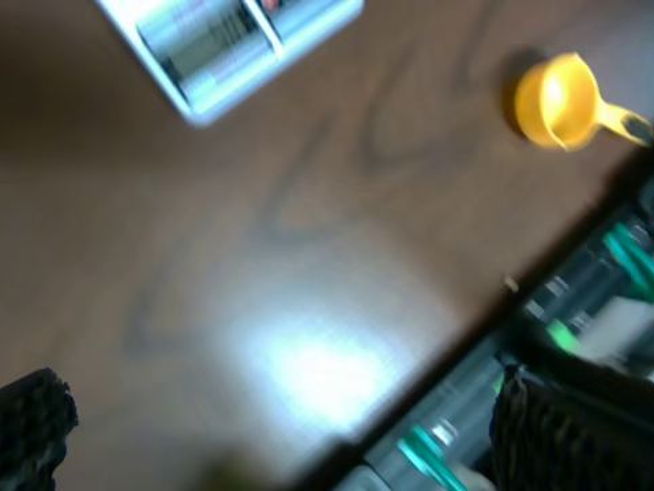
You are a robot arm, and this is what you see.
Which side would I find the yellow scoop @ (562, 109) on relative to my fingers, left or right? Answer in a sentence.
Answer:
With respect to the fingers, the yellow scoop @ (562, 109) is located on the right.
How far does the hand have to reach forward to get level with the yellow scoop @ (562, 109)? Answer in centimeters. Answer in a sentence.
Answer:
Counting only the direction the gripper points, the yellow scoop @ (562, 109) is ahead of the jaw tips by 29.6 centimeters.
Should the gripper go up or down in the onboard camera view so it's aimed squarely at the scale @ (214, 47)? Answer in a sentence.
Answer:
Aiming the end effector at the scale @ (214, 47) requires, in the camera image, a move up.
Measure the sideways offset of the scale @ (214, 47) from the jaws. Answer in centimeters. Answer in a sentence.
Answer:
The lateral offset of the scale @ (214, 47) from the gripper fingertips is 4.4 centimeters to the left.
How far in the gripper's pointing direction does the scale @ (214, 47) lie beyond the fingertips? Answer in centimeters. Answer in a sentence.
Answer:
Moving straight along its axis, the tool tip reaches the level of the scale @ (214, 47) after 23.1 centimeters.
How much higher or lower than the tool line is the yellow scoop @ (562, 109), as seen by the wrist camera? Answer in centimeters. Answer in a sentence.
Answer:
The gripper's vertical error to the yellow scoop @ (562, 109), expressed in its own frame, is 1.5 centimeters up.
